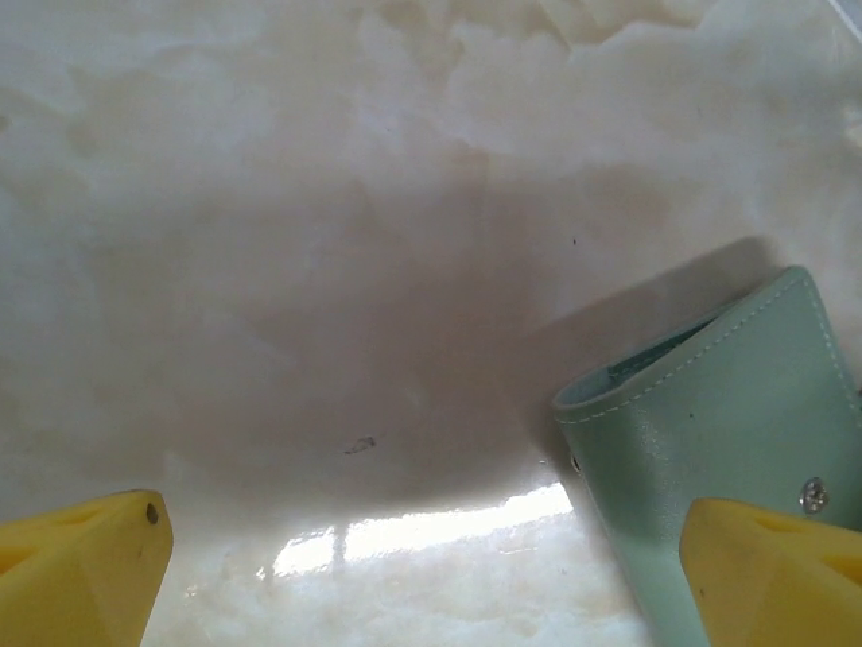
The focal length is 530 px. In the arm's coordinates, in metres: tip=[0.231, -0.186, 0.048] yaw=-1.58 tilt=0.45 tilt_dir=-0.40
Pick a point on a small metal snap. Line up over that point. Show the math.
Small metal snap: pixel (812, 498)
Spot straight below the gripper: (399, 461)
Offset right in the image ≈ 0.100 m
Offset up in the image ≈ -0.009 m
Image right, in the arm's axes = (cos(yaw), sin(yaw)) = (cos(-1.58), sin(-1.58)) = (-0.009, -1.000)
Image up, in the arm's axes = (-sin(yaw), cos(yaw)) = (1.000, -0.009)
Move = offset right × image right + offset up × image up = 0.100 × (-0.009, -1.000) + (-0.009) × (1.000, -0.009) = (-0.010, -0.100) m
Target = tip + move = (0.231, -0.186) + (-0.010, -0.100) = (0.221, -0.286) m
Length of the move = √((-0.010)² + (-0.100)²) = 0.100 m
Lined up before the move (within 0.02 m)? 0.100 ≥ 0.02, so no
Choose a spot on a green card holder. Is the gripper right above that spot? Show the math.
Green card holder: pixel (737, 407)
Spot straight below the gripper: (399, 461)
Offset right in the image ≈ 0.076 m
Offset up in the image ≈ 0.015 m
Image right, in the arm's axes = (cos(yaw), sin(yaw)) = (cos(-1.58), sin(-1.58)) = (-0.009, -1.000)
Image up, in the arm's axes = (-sin(yaw), cos(yaw)) = (1.000, -0.009)
Move = offset right × image right + offset up × image up = 0.076 × (-0.009, -1.000) + 0.015 × (1.000, -0.009) = (0.014, -0.076) m
Target = tip + move = (0.231, -0.186) + (0.014, -0.076) = (0.245, -0.262) m
Length of the move = √(0.014² + (-0.076)²) = 0.077 m
Lined up (within 0.02 m)? 0.077 ≥ 0.02, so no
